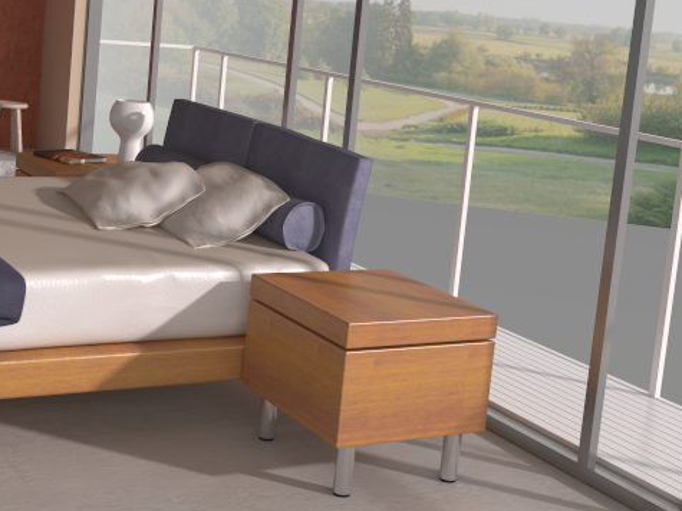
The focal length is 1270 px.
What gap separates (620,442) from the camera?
451cm

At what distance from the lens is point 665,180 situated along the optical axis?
959 inches

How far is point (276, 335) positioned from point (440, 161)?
20.9m

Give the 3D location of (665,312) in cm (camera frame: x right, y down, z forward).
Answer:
(125, 22, 500)

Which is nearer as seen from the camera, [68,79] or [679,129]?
[68,79]

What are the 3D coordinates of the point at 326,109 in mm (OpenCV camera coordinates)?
(-81, -819, 7121)

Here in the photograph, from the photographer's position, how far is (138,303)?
166 inches

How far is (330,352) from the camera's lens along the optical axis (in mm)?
3876

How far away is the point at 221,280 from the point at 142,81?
21.7 m

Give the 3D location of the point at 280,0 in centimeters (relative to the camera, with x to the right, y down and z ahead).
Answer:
(-118, -501, 2474)

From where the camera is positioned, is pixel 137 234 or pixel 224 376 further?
pixel 137 234

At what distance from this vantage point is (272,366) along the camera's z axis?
4193mm

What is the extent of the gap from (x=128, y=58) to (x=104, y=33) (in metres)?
0.70

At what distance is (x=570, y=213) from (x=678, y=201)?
20051 millimetres

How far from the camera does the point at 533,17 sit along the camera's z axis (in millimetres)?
24120

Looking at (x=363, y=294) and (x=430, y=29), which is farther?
(x=430, y=29)

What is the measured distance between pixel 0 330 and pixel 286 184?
145 cm

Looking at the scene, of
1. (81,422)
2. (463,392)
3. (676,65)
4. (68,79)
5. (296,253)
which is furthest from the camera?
(676,65)

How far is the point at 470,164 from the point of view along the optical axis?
19.8 feet

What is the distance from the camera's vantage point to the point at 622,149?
4.09 meters

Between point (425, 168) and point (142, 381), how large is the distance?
2097 centimetres

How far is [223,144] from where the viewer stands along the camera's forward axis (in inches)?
218

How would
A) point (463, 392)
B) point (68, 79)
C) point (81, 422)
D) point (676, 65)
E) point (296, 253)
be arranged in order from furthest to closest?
point (676, 65) > point (68, 79) > point (296, 253) > point (81, 422) > point (463, 392)
